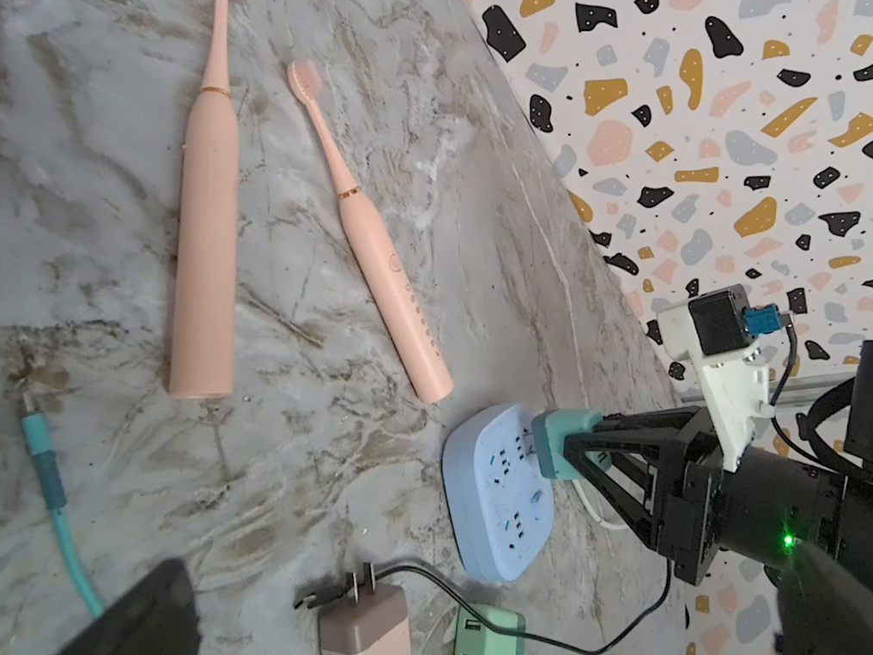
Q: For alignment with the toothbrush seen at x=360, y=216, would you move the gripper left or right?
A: left
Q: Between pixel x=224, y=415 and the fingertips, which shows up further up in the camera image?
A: pixel x=224, y=415
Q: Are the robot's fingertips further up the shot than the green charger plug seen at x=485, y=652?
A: yes
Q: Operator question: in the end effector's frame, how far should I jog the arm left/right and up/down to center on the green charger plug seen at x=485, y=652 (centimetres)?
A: right: 0.4 cm; down: 27.0 cm
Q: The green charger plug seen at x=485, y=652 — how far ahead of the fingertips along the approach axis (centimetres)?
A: 14.9 cm
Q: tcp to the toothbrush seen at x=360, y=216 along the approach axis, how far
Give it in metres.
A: 0.256 m
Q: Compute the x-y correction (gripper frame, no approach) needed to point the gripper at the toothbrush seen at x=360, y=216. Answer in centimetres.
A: left: 7.1 cm; down: 4.8 cm
